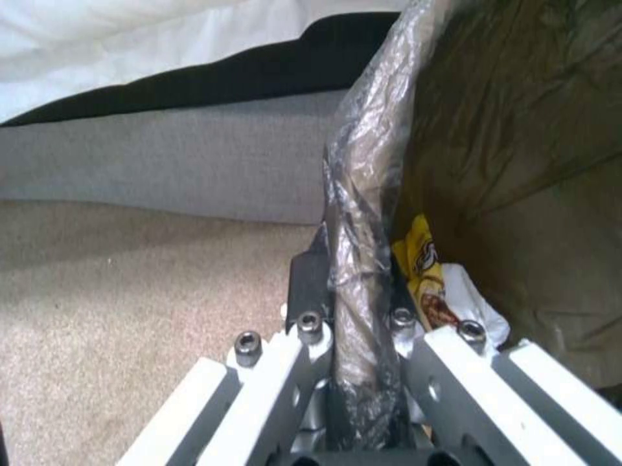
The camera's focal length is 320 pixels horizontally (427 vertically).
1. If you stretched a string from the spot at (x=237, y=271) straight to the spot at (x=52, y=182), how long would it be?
The real-world distance between the spot at (x=237, y=271) and the spot at (x=52, y=182) is approximately 13.5 inches.
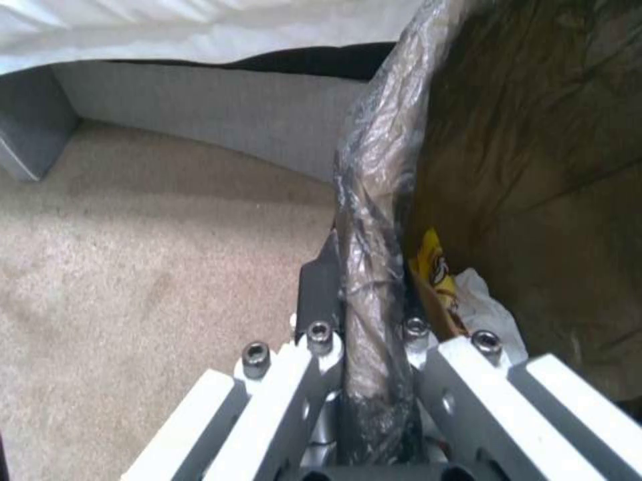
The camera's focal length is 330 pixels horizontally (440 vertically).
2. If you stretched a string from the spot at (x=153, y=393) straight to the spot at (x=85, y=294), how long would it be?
The real-world distance between the spot at (x=153, y=393) and the spot at (x=85, y=294) is approximately 7.3 inches.
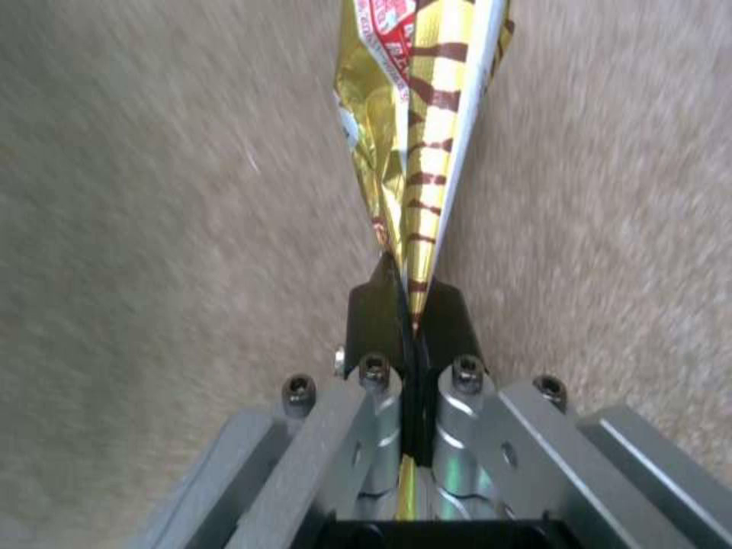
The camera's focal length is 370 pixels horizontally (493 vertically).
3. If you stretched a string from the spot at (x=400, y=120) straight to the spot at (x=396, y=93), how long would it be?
The real-world distance between the spot at (x=400, y=120) and the spot at (x=396, y=93) is approximately 0.3 inches.
